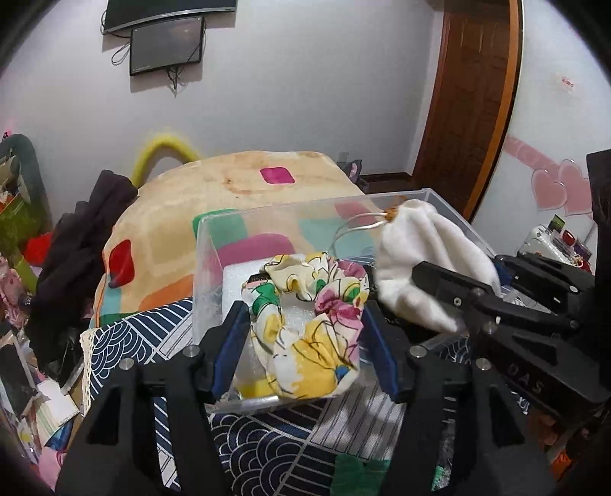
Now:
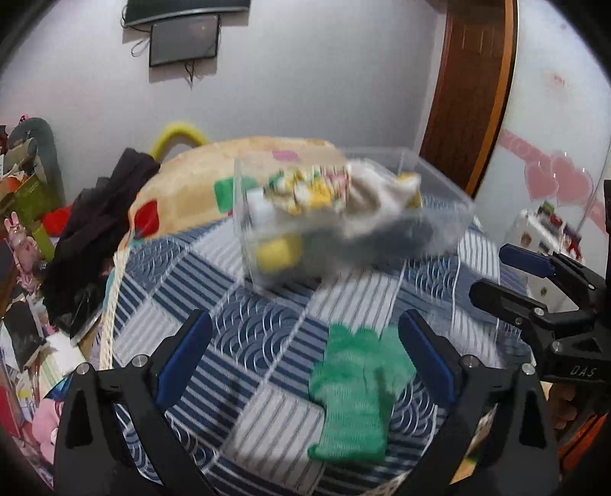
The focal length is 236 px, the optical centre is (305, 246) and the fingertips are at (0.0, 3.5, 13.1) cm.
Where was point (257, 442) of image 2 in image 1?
out of view
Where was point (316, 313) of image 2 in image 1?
[320, 440]
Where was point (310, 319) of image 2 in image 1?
[313, 446]
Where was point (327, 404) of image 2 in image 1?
out of view
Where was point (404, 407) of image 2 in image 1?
out of view
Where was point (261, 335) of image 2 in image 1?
[255, 464]
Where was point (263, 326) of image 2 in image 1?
[257, 455]
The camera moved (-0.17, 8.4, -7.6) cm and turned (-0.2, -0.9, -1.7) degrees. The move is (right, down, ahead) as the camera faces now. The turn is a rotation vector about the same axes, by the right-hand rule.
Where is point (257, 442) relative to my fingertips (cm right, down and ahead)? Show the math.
Same point in image 1: out of view, so can't triangulate
Depth by eye ≈ 12.4 cm
Right of the camera ≈ -3.5 cm
Down from the camera ≈ 14.2 cm
From the fingertips = (right, down, depth) − fingertips = (-3.5, 14.2, 12.4) − (0.0, 3.5, 13.1) = (-3.5, 10.7, -0.7) cm
If I closed now, would that point be between the fingertips? no
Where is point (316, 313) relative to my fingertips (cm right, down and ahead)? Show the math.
Same point in image 1: (320, 440)
Lens distortion: too large to triangulate
Depth by eye ≈ 20.7 cm
Right of the camera = (x − centre x) × depth / focal length = (316 − 305) × 20.7 / 236 = 1.0 cm
Down from the camera = (y − centre y) × depth / focal length = (313 − 246) × 20.7 / 236 = 5.9 cm
From the fingertips = (right, down, depth) − fingertips = (1.0, 5.9, 20.7) − (0.0, 3.5, 13.1) = (1.0, 2.4, 7.6) cm
If I closed now, would that point be between the fingertips? no
